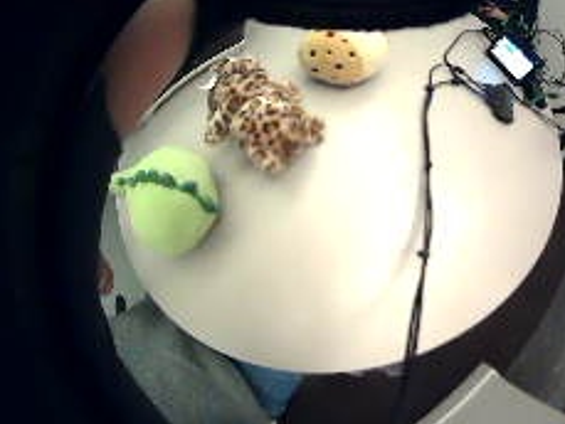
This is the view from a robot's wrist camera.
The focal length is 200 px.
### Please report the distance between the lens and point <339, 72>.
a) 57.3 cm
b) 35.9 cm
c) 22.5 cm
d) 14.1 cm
c) 22.5 cm

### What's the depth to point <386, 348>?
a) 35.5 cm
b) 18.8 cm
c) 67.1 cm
b) 18.8 cm

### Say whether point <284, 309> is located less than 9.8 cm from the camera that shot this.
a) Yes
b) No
b) No

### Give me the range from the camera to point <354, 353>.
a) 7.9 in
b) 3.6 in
a) 7.9 in

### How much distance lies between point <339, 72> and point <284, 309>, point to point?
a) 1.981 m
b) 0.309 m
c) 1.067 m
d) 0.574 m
b) 0.309 m

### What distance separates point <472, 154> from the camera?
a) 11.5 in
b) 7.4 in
b) 7.4 in

